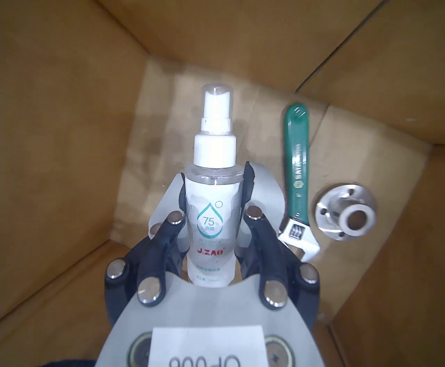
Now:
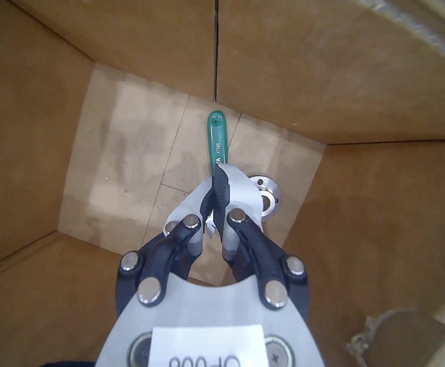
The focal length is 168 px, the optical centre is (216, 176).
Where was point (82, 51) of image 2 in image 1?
[138, 38]
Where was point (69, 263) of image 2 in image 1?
hidden
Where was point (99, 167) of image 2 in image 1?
[155, 173]
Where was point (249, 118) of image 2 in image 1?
[338, 111]
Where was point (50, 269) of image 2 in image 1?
hidden
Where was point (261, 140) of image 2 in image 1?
[352, 139]
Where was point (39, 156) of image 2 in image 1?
[94, 163]
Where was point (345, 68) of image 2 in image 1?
out of view
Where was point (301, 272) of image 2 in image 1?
on the gripper
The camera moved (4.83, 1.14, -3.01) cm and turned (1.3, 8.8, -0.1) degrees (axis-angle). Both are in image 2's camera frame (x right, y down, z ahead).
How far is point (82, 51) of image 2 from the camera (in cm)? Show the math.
In image 1: (138, 38)
Lens distortion: too large to triangulate
Estimated depth ≈ 15.9 cm
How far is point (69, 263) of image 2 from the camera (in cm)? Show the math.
In image 1: hidden, so can't triangulate
Estimated depth ≈ 17.3 cm
